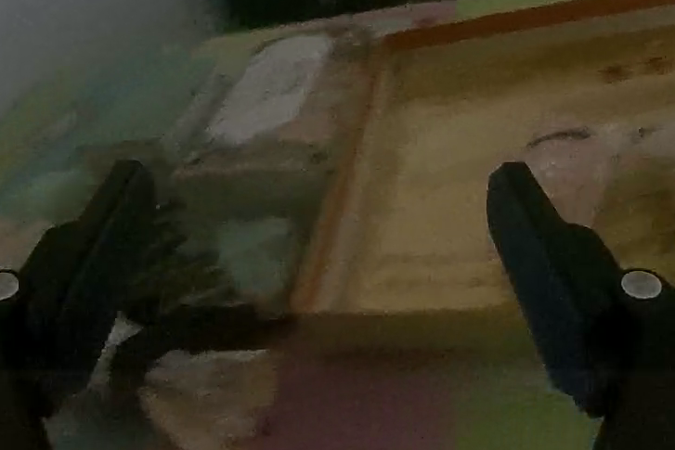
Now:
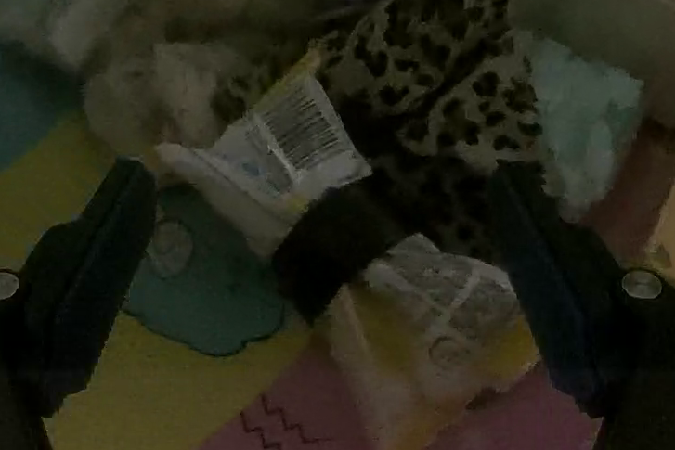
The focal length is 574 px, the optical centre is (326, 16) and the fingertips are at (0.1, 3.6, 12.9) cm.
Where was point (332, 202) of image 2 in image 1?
[122, 350]
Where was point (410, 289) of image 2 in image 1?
[175, 376]
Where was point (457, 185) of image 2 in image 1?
[193, 318]
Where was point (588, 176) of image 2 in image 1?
[263, 283]
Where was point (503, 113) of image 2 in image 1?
[195, 272]
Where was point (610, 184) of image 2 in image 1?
[280, 281]
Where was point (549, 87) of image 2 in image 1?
[227, 246]
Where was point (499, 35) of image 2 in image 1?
[178, 233]
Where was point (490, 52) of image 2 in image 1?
[177, 243]
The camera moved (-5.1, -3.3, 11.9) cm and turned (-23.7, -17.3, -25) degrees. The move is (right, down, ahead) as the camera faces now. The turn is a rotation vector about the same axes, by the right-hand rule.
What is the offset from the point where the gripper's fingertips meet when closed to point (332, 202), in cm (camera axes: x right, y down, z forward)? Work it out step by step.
Match in image 1: (122, 350)
Lens distortion: too large to triangulate
Estimated depth ≈ 13.4 cm
Right of the camera ≈ 0.1 cm
Down from the camera ≈ 4.5 cm
Offset = (right, down, depth) - fingertips = (0.1, 4.5, 13.4) - (0.1, 3.6, 12.9) = (0.0, 0.9, 0.5) cm
Would closing now pinch that exact spot? yes
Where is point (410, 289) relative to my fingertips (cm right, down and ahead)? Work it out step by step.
Match in image 1: (175, 376)
Lens distortion: too large to triangulate
Estimated depth ≈ 12.1 cm
Right of the camera ≈ 1.9 cm
Down from the camera ≈ 6.3 cm
Offset = (right, down, depth) - fingertips = (1.9, 6.3, 12.1) - (0.1, 3.6, 12.9) = (1.8, 2.7, -0.8) cm
Would closing now pinch that exact spot? no
